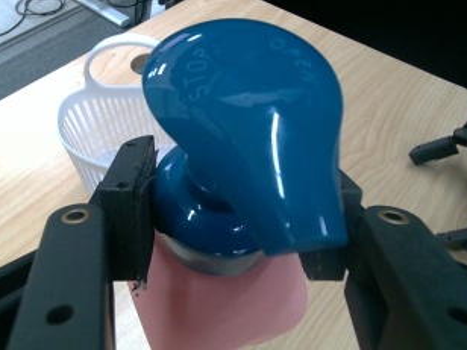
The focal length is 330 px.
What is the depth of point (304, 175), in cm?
6.1
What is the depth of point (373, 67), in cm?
45.0
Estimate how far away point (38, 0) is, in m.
1.795
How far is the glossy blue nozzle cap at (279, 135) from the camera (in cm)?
6.4
